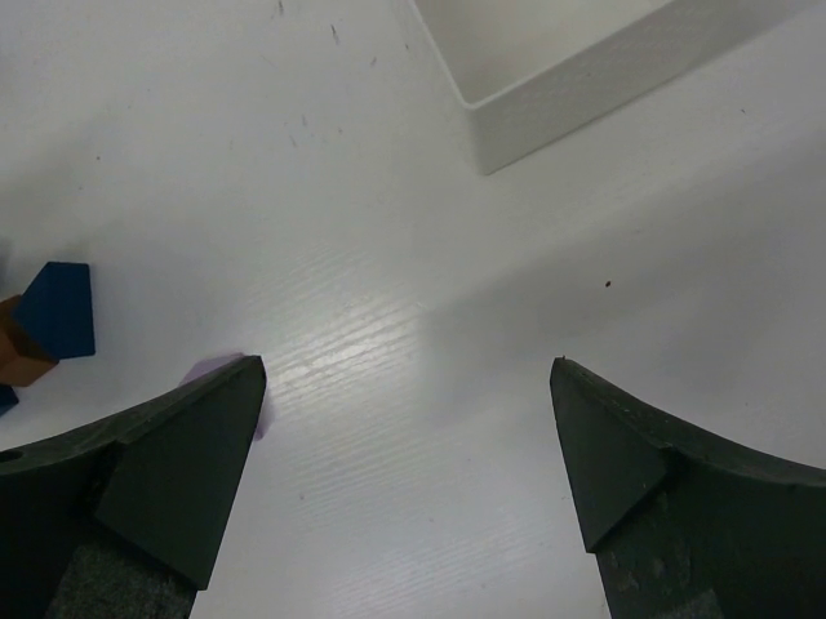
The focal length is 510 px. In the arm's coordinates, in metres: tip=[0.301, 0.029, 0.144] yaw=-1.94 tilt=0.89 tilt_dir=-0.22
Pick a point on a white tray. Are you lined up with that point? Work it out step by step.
White tray: pixel (560, 80)
Where the gripper would land, going straight down: (460, 342)
Gap right in the picture ≈ 0.047 m
Gap up in the picture ≈ 0.102 m
Picture right, in the arm's axes = (cos(yaw), sin(yaw)) = (cos(-1.94), sin(-1.94)) = (-0.361, -0.933)
Picture up, in the arm's axes = (-sin(yaw), cos(yaw)) = (0.933, -0.361)
Move = gap right · picture right + gap up · picture up = 0.047 · (-0.361, -0.933) + 0.102 · (0.933, -0.361) = (0.078, -0.081) m
Goal = tip + move = (0.301, 0.029) + (0.078, -0.081) = (0.379, -0.052) m
Length of the move = √(0.078² + (-0.081)²) = 0.112 m
Lined up (within 0.02 m)? 0.112 ≥ 0.02, so no
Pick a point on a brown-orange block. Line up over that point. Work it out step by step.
Brown-orange block: pixel (23, 361)
Where the gripper would land, going straight down: (460, 342)
Gap right in the picture ≈ -0.257 m
Gap up in the picture ≈ -0.014 m
Picture right, in the arm's axes = (cos(yaw), sin(yaw)) = (cos(-1.94), sin(-1.94)) = (-0.361, -0.933)
Picture up, in the arm's axes = (-sin(yaw), cos(yaw)) = (0.933, -0.361)
Move = gap right · picture right + gap up · picture up = -0.257 · (-0.361, -0.933) + (-0.014) · (0.933, -0.361) = (0.080, 0.245) m
Goal = tip + move = (0.301, 0.029) + (0.080, 0.245) = (0.381, 0.274) m
Length of the move = √(0.080² + 0.245²) = 0.258 m
Lined up already (within 0.02 m)? 0.258 ≥ 0.02, so no
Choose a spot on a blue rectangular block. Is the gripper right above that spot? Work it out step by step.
Blue rectangular block: pixel (53, 312)
Where the gripper would land, going straight down: (460, 342)
Gap right in the picture ≈ -0.226 m
Gap up in the picture ≈ 0.016 m
Picture right, in the arm's axes = (cos(yaw), sin(yaw)) = (cos(-1.94), sin(-1.94)) = (-0.361, -0.933)
Picture up, in the arm's axes = (-sin(yaw), cos(yaw)) = (0.933, -0.361)
Move = gap right · picture right + gap up · picture up = -0.226 · (-0.361, -0.933) + 0.016 · (0.933, -0.361) = (0.097, 0.205) m
Goal = tip + move = (0.301, 0.029) + (0.097, 0.205) = (0.398, 0.234) m
Length of the move = √(0.097² + 0.205²) = 0.227 m
Lined up (within 0.02 m)? 0.227 ≥ 0.02, so no
